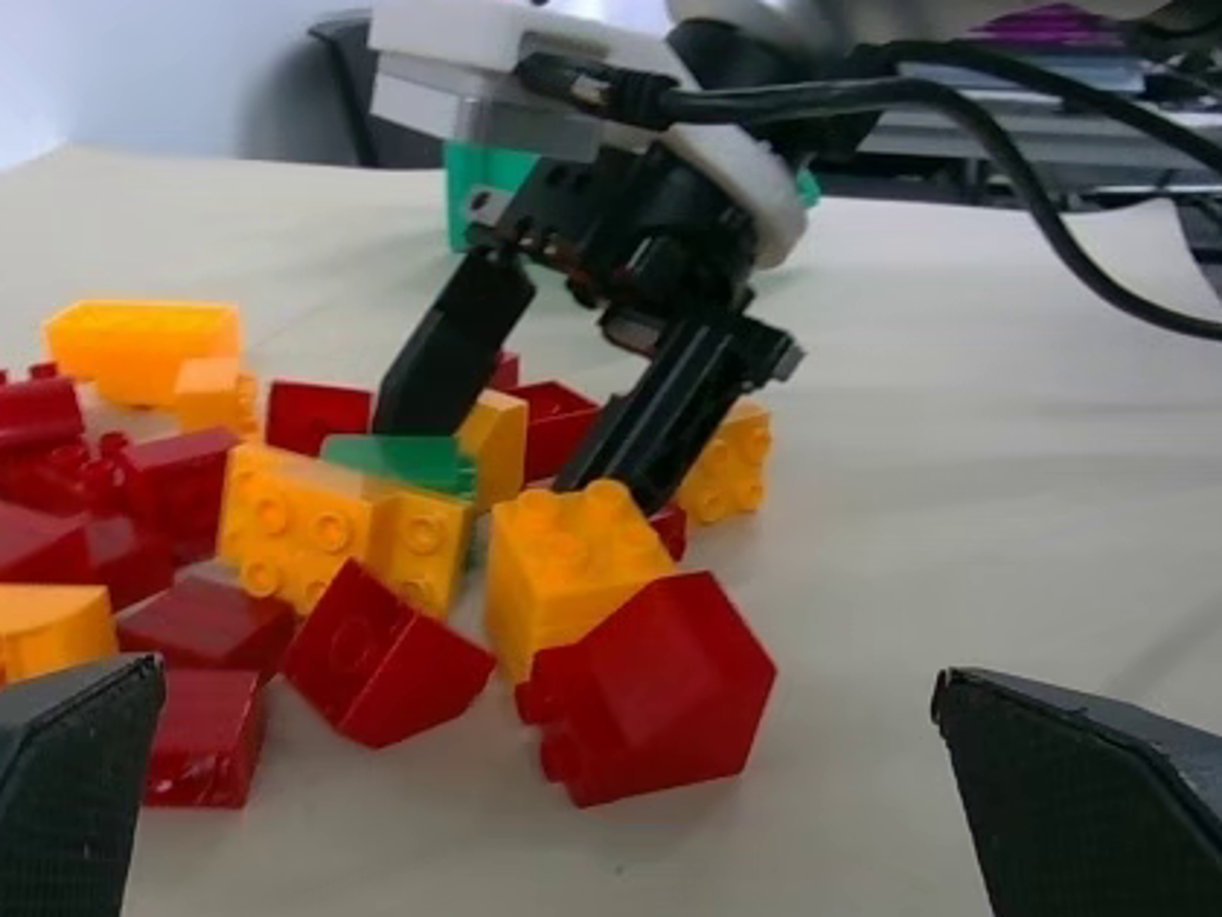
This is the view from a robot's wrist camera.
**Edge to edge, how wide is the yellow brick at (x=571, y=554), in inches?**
1.7 inches

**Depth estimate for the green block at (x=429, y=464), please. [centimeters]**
30.4 centimeters

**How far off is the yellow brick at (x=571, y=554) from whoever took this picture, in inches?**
10.0 inches

